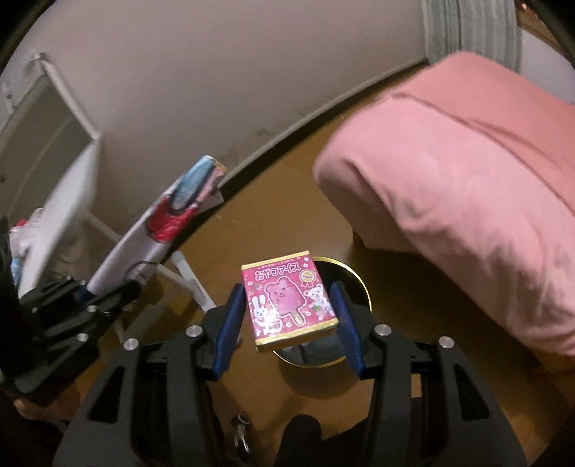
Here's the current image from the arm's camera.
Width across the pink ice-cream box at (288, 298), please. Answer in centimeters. 3.7 centimeters
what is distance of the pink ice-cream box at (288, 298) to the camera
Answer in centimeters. 9.8 centimeters
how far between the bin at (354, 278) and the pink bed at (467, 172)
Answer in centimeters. 30.5 centimeters
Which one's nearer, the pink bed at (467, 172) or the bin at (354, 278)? the pink bed
